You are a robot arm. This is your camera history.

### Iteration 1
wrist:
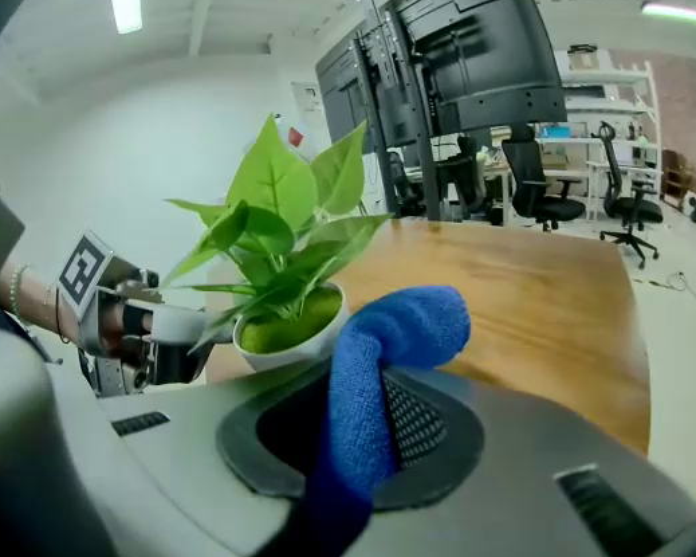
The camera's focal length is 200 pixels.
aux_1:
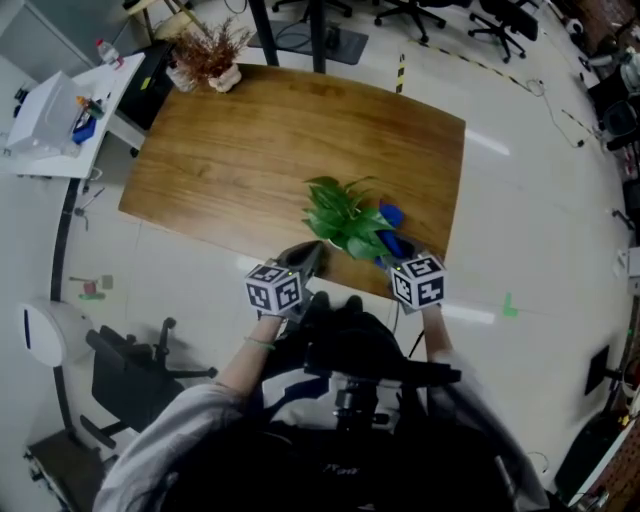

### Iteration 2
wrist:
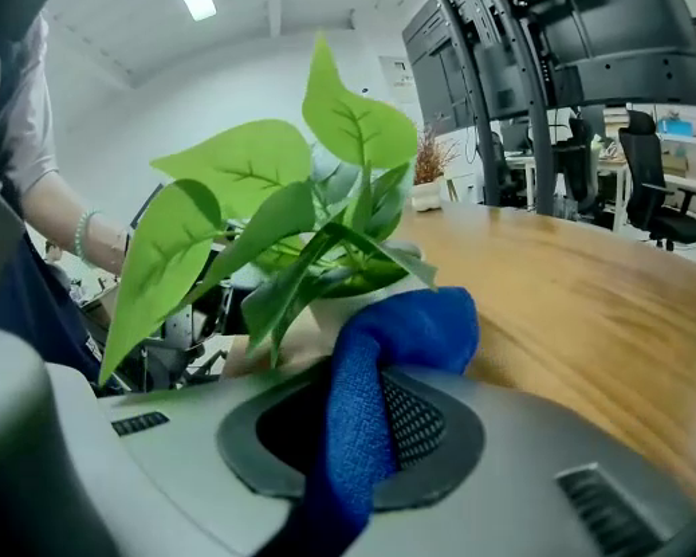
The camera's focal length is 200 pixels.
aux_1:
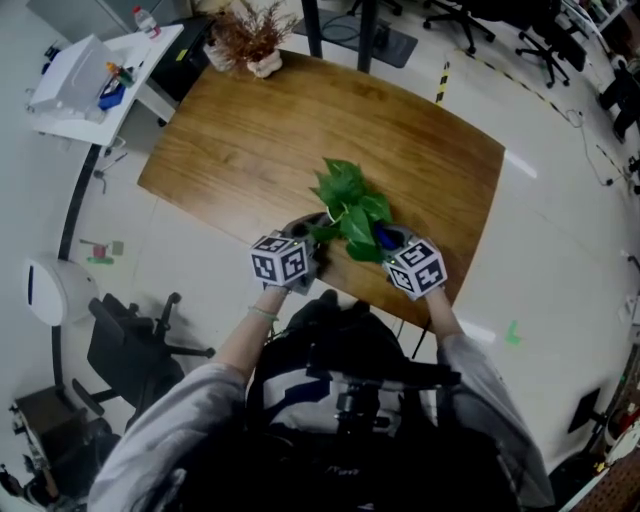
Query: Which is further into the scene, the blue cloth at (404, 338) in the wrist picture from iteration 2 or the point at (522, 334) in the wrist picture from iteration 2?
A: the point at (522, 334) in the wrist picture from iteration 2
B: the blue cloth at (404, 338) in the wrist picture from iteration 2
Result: A
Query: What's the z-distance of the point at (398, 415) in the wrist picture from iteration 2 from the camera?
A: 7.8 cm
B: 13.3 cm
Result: A
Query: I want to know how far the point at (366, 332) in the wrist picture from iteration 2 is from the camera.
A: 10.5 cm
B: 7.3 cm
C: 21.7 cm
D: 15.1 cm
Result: A
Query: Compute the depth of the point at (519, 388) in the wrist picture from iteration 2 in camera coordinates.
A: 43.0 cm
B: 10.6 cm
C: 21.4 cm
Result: B
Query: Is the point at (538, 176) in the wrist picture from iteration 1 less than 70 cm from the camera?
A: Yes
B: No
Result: B
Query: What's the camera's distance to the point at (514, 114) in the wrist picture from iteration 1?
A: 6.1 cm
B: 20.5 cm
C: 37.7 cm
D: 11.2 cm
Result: C
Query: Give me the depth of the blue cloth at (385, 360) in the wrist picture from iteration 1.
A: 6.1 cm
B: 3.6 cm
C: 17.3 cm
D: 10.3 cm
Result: D
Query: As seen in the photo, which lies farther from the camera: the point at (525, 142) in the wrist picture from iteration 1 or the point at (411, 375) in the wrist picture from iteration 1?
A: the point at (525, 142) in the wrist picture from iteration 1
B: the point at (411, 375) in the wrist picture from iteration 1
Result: A
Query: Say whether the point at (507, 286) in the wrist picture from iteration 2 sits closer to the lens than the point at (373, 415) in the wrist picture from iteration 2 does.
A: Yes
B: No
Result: B
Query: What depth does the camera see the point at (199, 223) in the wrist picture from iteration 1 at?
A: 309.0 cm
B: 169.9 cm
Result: B
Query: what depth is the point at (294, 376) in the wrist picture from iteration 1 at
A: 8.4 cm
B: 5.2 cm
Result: A
